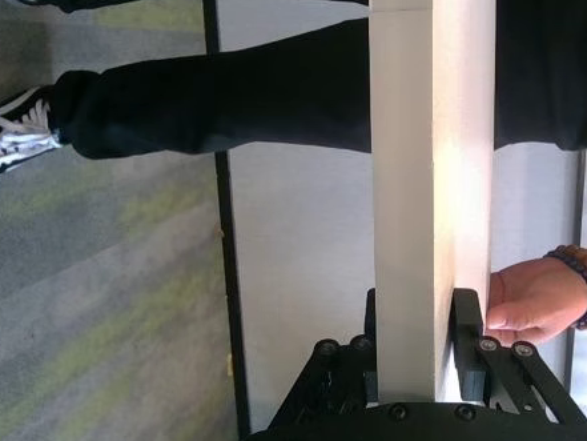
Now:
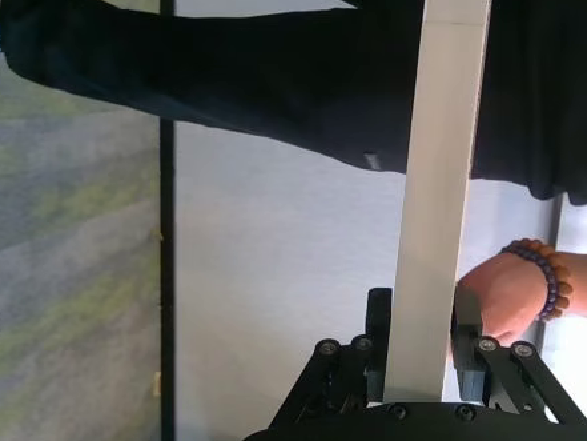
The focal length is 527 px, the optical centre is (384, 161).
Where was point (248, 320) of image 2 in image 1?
[305, 302]
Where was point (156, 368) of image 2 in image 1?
[228, 350]
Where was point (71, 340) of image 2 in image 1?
[157, 327]
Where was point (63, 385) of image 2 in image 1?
[155, 366]
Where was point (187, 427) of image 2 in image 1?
[258, 401]
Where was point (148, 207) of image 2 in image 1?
[209, 207]
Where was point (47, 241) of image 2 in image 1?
[132, 243]
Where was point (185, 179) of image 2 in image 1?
[239, 180]
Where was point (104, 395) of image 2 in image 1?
[187, 374]
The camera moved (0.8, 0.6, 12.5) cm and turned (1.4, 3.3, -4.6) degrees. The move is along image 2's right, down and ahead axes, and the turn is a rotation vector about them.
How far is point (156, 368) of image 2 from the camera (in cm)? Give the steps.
Match in image 1: (228, 350)
Lens distortion: small
Corrected for the turn = (228, 350) rotated by (-1.4, -3.3, 4.6) degrees = (177, 354)
Parallax in x = 177 - 156 = 21 px
Pixels from centre = 177 - 384 = -207 px
Depth = (focal length * move right - pixels from centre * move ahead) / parallax = (527 * 0.8 - (-207) * 12.5) / 21 = (421.6 - (-2587.5)) / 21 = 3009.1 / 21 = 143.3 cm
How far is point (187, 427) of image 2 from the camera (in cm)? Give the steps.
Match in image 1: (258, 401)
Lens distortion: small
Corrected for the turn = (258, 401) rotated by (-1.4, -3.3, 4.6) degrees = (204, 408)
Parallax in y = 408 - 427 = -19 px
Pixels from centre = 408 - 161 = 247 px
Depth = (focal length * move down - pixels from centre * move ahead) / parallax = (527 * 0.6 - 247 * 12.5) / (-19) = (316.2 - 3087.5) / (-19) = -2771.3 / (-19) = 145.9 cm
